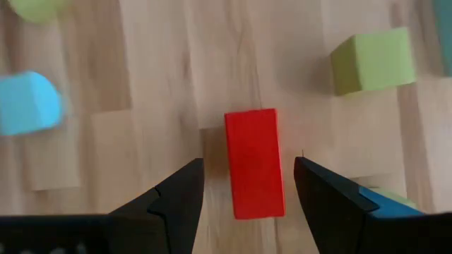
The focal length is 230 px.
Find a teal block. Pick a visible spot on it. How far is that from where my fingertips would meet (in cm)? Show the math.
Where the fingertips would meet: at (252, 166), depth ≈ 10.9 cm
Teal block: at (32, 113), depth ≈ 14.6 cm
Ahead = object depth − fingertip depth = 14.6 − 10.9 = 3.7 cm
Right of the fingertips ≈ -13.9 cm
Down from the fingertips ≈ -2.7 cm
Straight-line distance = √(ahead² + right² + down²) = √(3.7² + (-13.9)² + (-2.7)²) = 14.6 cm
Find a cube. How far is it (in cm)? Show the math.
Location: (372, 64)
Edges: (367, 33), (376, 88)
Size in the image = √((376 − 367)² + (88 − 33)²) = 56 px
Real size ≈ 3.1 cm
Distance = focal length × real size / size in the image = 230 × 3.1 / 56 = 12.7 cm
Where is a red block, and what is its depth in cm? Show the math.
Location: (251, 126)
Edges: (250, 111), (260, 217)
Size in the image = √((260 − 250)² + (217 − 111)²) = 106 px
Real size ≈ 6.0 cm
Distance = focal length × real size / size in the image = 230 × 6.0 / 106 = 13.0 cm
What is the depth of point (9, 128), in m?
0.146
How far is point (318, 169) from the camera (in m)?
0.089
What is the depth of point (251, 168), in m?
0.129
